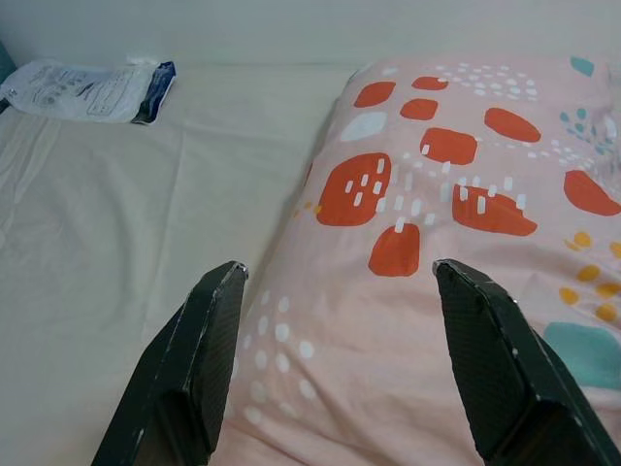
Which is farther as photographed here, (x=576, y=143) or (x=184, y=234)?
(x=184, y=234)

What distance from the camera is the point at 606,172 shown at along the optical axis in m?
0.391

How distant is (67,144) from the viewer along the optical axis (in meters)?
0.703

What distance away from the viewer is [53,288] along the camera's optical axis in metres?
0.478

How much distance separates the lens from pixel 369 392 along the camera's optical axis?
9.91 inches

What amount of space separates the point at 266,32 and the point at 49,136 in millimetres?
466

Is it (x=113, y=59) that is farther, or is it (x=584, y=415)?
(x=113, y=59)

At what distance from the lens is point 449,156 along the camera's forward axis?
371 mm

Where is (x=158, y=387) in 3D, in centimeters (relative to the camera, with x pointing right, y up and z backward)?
(-2.6, -2.6, -6.6)

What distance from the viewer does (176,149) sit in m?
0.678

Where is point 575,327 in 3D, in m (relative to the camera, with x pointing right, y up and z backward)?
(0.175, -0.064, -0.264)

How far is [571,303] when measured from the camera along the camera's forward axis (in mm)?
275

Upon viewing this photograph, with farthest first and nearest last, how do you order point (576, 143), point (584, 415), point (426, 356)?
point (576, 143) > point (426, 356) > point (584, 415)

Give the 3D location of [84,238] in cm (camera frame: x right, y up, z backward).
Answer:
(-31.3, -0.9, -53.6)

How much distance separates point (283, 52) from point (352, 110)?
46.5 cm

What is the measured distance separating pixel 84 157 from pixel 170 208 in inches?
9.00

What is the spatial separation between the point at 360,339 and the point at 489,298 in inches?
7.62

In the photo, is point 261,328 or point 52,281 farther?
point 52,281

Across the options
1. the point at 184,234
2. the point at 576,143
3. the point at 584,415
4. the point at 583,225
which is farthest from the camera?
the point at 184,234

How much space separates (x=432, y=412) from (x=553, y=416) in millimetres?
196

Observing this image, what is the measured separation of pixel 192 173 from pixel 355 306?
1.451ft

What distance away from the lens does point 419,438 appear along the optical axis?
245 mm

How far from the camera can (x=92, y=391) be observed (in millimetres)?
384
